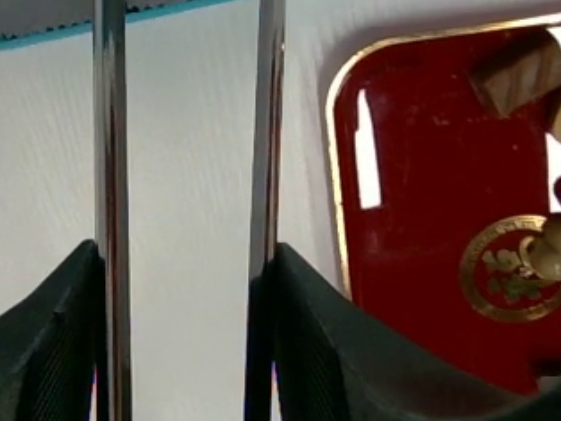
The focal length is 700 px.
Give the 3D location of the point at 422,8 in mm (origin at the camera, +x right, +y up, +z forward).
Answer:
(58, 84, 293)

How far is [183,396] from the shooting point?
369 mm

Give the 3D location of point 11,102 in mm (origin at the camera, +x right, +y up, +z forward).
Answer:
(-121, 49, 304)

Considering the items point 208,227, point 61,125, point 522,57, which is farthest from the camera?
point 208,227

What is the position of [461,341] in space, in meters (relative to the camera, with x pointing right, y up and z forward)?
(0.087, -0.063, 0.355)

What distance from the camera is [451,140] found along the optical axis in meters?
0.314

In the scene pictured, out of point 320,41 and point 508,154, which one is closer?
point 320,41

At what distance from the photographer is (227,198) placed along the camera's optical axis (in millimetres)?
325

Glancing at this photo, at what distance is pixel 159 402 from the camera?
14.57 inches

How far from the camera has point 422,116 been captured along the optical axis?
0.310 m

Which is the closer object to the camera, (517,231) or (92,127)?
(92,127)

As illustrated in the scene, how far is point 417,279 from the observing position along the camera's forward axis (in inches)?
13.43

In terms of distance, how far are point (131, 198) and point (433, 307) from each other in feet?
0.501

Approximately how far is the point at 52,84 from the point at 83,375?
224mm

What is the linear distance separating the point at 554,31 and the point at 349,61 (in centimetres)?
8.6

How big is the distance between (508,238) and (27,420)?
0.292 meters

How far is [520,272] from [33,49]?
0.801 ft

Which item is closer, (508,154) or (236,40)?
(236,40)

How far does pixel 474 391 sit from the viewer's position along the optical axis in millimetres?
75

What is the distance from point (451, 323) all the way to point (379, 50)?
0.466ft

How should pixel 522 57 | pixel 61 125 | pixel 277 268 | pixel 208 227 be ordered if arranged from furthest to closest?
1. pixel 208 227
2. pixel 61 125
3. pixel 522 57
4. pixel 277 268

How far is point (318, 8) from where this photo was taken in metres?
0.292

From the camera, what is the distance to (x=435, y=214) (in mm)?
328
